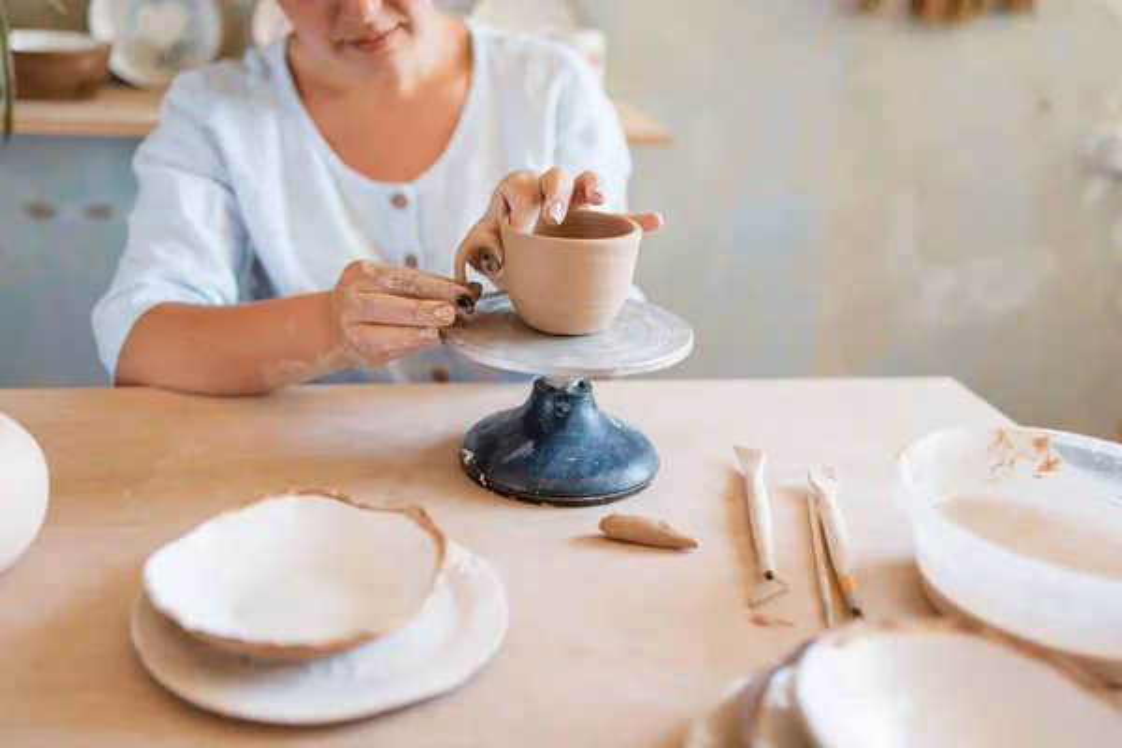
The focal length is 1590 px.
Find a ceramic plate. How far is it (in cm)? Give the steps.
Location: (341, 676)
Endpoints: (165, 687), (505, 631)
Size in pixels = sqrt((505 - 165)**2 + (687 - 631)**2) = 345 px
Actual size ~ 19.3 cm
Depth = focal length * actual size / size in pixels = 1590 * 19.3 / 345 = 88.9 cm
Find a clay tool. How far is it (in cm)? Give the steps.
Location: (760, 526)
Endpoints: (750, 449), (769, 599)
Size in pixels = sqrt((769 - 750)**2 + (599 - 449)**2) = 151 px
Actual size ~ 10.1 cm
Depth = focal length * actual size / size in pixels = 1590 * 10.1 / 151 = 106.4 cm
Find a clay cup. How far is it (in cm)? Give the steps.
Location: (563, 270)
Endpoints: (457, 273), (634, 266)
Size in pixels = sqrt((634 - 457)**2 + (273 - 266)**2) = 177 px
Actual size ~ 12.4 cm
Depth = focal length * actual size / size in pixels = 1590 * 12.4 / 177 = 111.4 cm
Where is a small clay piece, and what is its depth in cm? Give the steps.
Location: (644, 532)
Endpoints: (601, 522), (696, 543)
Size in pixels = sqrt((696 - 601)**2 + (543 - 522)**2) = 97 px
Actual size ~ 6.3 cm
Depth = focal length * actual size / size in pixels = 1590 * 6.3 / 97 = 103.3 cm
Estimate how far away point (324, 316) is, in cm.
121.5
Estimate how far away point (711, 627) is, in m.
0.95
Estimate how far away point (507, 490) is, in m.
1.09
